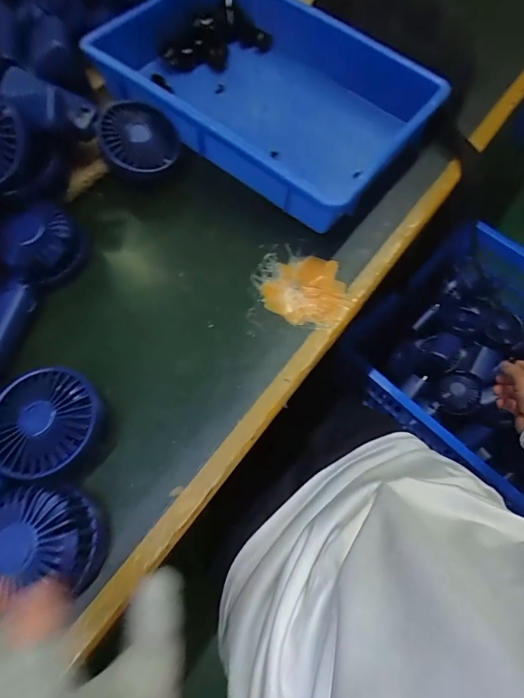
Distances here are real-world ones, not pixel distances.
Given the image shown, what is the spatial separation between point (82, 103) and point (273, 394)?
0.38m

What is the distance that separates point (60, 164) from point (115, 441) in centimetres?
30.6

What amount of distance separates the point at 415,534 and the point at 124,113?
1.619ft

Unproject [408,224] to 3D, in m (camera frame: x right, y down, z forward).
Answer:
(0.172, -0.146, 0.453)

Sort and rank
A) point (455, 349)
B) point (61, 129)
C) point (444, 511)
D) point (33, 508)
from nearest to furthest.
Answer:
1. point (33, 508)
2. point (444, 511)
3. point (61, 129)
4. point (455, 349)

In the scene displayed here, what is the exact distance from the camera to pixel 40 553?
26.3 centimetres

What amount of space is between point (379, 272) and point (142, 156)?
292mm

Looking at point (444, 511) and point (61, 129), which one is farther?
point (61, 129)

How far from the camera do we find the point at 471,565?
24.3 cm

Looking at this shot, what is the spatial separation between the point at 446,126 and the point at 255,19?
32.0cm

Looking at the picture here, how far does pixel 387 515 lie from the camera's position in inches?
12.78

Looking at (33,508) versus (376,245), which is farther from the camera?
(376,245)

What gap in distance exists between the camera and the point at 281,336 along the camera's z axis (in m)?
0.39

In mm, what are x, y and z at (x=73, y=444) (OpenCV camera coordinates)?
(-145, 73, 298)

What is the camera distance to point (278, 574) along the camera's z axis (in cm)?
38.9

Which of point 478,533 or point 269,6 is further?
point 269,6

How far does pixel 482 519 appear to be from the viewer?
0.35 metres

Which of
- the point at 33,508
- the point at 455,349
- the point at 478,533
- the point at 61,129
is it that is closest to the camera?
the point at 33,508

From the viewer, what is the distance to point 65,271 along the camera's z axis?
0.40m

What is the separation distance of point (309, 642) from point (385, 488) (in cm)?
14.4

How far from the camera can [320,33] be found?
48.9cm

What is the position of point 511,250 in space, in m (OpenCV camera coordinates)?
(0.569, -0.225, 0.879)

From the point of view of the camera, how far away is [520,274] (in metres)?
0.89
